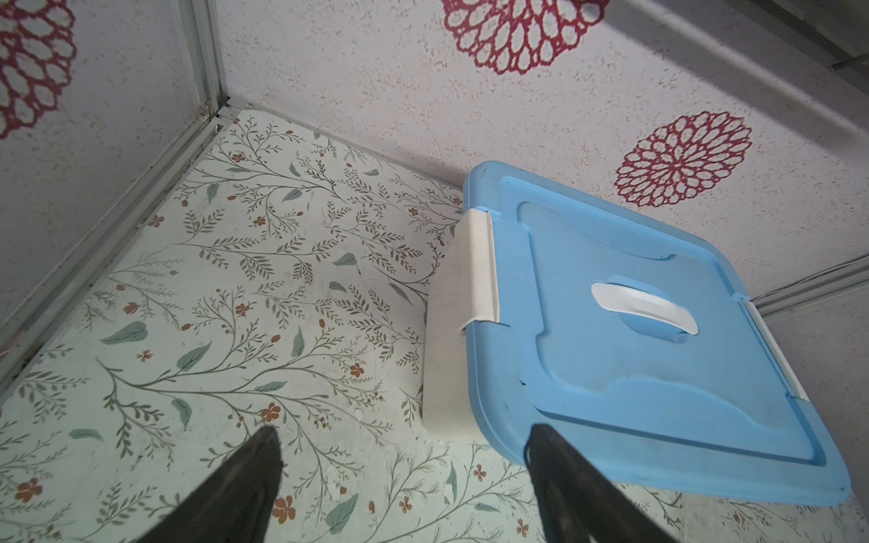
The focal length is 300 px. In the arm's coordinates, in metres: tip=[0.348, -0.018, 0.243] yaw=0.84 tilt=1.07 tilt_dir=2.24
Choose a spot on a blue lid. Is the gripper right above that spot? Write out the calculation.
Blue lid: at (668, 397)
Going straight down, the gripper lands at: (330, 470)
Gap right in the image ≈ 0.221 m
Gap up in the image ≈ 0.038 m
Image right, in the arm's axes = (cos(yaw), sin(yaw)) = (cos(0.84), sin(0.84)) = (0.667, 0.745)
Image up, in the arm's axes = (-sin(yaw), cos(yaw)) = (-0.745, 0.667)
Move = gap right × image right + gap up × image up = 0.221 × (0.667, 0.745) + 0.038 × (-0.745, 0.667) = (0.119, 0.190) m
Goal = tip + move = (0.348, -0.018) + (0.119, 0.190) = (0.467, 0.172) m
Distance to move = √(0.119² + 0.190²) = 0.224 m
Lined up (within 0.02 m)? 0.224 ≥ 0.02, so no
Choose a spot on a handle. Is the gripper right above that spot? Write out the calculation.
Handle: at (620, 298)
Going straight down, the gripper lands at: (330, 470)
Gap right in the image ≈ 0.206 m
Gap up in the image ≈ 0.109 m
Image right, in the arm's axes = (cos(yaw), sin(yaw)) = (cos(0.84), sin(0.84)) = (0.667, 0.745)
Image up, in the arm's axes = (-sin(yaw), cos(yaw)) = (-0.745, 0.667)
Move = gap right × image right + gap up × image up = 0.206 × (0.667, 0.745) + 0.109 × (-0.745, 0.667) = (0.056, 0.226) m
Goal = tip + move = (0.348, -0.018) + (0.056, 0.226) = (0.404, 0.208) m
Distance to move = √(0.056² + 0.226²) = 0.233 m
Lined up (within 0.02 m)? 0.233 ≥ 0.02, so no
